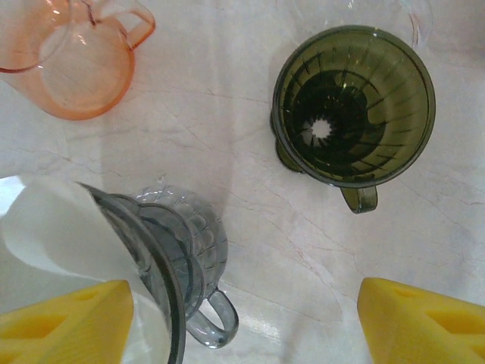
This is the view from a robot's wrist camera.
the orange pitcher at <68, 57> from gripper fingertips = 28.7 centimeters
